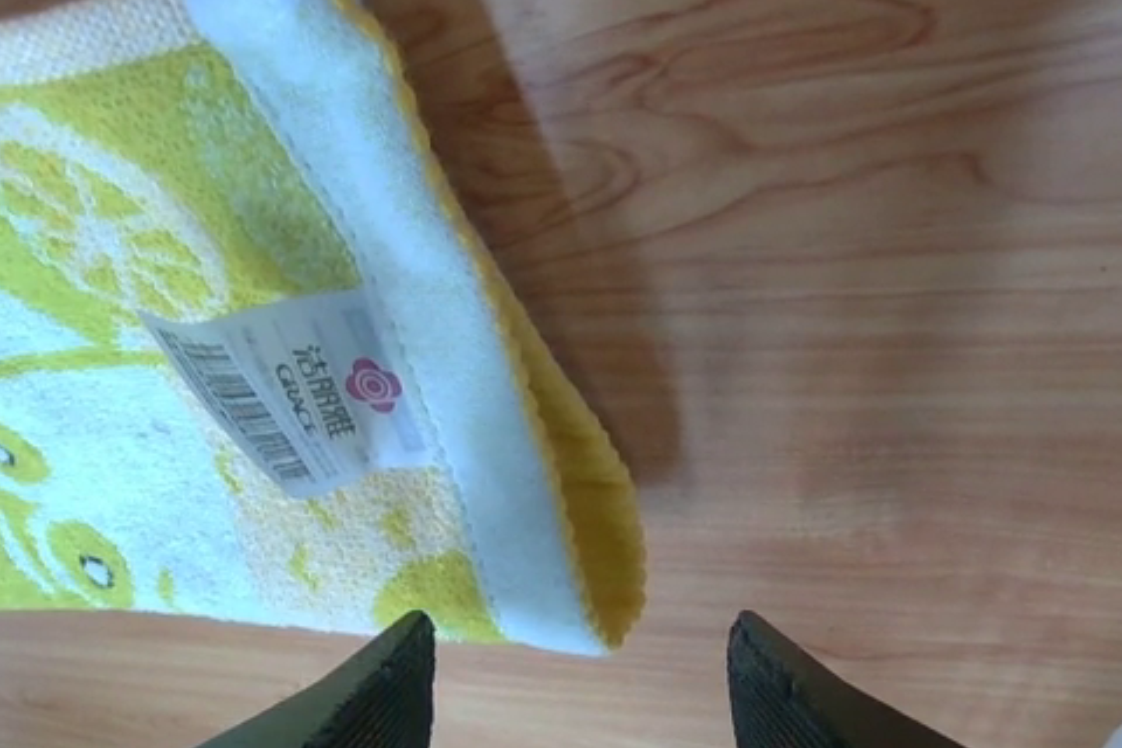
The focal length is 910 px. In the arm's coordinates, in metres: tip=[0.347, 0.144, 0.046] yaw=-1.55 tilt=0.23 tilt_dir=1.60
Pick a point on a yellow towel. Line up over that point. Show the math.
Yellow towel: pixel (61, 258)
Where the gripper would land: (589, 606)
Gap right in the image ≈ -0.087 m
Gap up in the image ≈ 0.047 m
Image right, in the arm's axes = (cos(yaw), sin(yaw)) = (cos(-1.55), sin(-1.55)) = (0.021, -1.000)
Image up, in the arm's axes = (-sin(yaw), cos(yaw)) = (1.000, 0.021)
Move = gap right · image right + gap up · image up = -0.087 · (0.021, -1.000) + 0.047 · (1.000, 0.021) = (0.045, 0.088) m
Goal = tip + move = (0.347, 0.144) + (0.045, 0.088) = (0.392, 0.232) m
Distance to move = √(0.045² + 0.088²) = 0.099 m
Lined up before moving (within 0.02 m)? 0.099 ≥ 0.02, so no
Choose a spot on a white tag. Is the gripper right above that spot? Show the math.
White tag: pixel (298, 400)
Where the gripper would land: (589, 606)
Gap right in the image ≈ -0.047 m
Gap up in the image ≈ 0.032 m
Image right, in the arm's axes = (cos(yaw), sin(yaw)) = (cos(-1.55), sin(-1.55)) = (0.021, -1.000)
Image up, in the arm's axes = (-sin(yaw), cos(yaw)) = (1.000, 0.021)
Move = gap right · image right + gap up · image up = -0.047 · (0.021, -1.000) + 0.032 · (1.000, 0.021) = (0.031, 0.048) m
Goal = tip + move = (0.347, 0.144) + (0.031, 0.048) = (0.378, 0.192) m
Distance to move = √(0.031² + 0.048²) = 0.057 m
Lined up (within 0.02 m)? 0.057 ≥ 0.02, so no
